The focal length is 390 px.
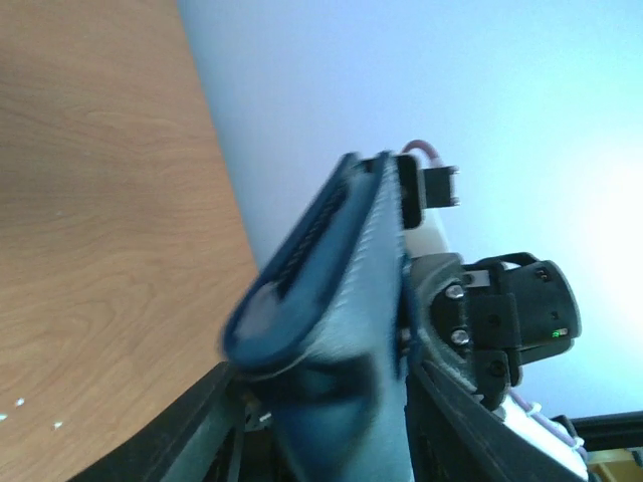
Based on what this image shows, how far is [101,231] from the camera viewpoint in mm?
357

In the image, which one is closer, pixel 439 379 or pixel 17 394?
pixel 439 379

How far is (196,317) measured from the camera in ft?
1.536

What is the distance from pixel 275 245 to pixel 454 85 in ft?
1.345

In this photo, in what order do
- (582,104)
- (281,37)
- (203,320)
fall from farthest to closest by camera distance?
(281,37), (582,104), (203,320)

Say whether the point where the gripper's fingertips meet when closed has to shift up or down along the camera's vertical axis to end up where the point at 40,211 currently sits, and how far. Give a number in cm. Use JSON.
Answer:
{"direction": "up", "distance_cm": 5.9}

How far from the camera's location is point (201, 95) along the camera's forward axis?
63.9 centimetres

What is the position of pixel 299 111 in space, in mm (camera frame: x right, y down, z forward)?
(-32, -229, 689)

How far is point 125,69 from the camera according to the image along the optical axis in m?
0.453

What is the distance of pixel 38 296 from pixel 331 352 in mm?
293

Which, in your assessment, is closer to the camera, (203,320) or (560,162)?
(203,320)

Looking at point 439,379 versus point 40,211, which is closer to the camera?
point 439,379

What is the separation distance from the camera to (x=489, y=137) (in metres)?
0.640

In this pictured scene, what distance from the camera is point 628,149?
0.597 m

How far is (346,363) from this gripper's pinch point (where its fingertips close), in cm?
2.2

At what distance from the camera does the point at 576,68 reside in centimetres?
59.9

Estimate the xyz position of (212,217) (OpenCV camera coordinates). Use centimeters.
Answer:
(-15.4, -3.6, 57.2)

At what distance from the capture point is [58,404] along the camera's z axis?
0.275 metres

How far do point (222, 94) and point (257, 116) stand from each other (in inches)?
3.03

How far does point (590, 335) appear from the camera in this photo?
0.650 metres

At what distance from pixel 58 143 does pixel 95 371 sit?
19.5 centimetres

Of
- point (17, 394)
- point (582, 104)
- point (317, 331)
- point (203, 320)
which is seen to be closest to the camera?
point (317, 331)

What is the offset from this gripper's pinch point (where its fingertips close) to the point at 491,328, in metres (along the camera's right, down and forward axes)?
(0.088, 0.010, 0.106)

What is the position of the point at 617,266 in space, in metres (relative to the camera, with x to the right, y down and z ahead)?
(0.480, 0.039, 0.624)

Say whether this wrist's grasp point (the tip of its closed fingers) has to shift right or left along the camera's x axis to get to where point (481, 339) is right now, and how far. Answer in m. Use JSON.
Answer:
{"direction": "right", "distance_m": 0.082}

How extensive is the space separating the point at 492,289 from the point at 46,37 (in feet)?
1.384

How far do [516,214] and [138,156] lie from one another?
0.573m
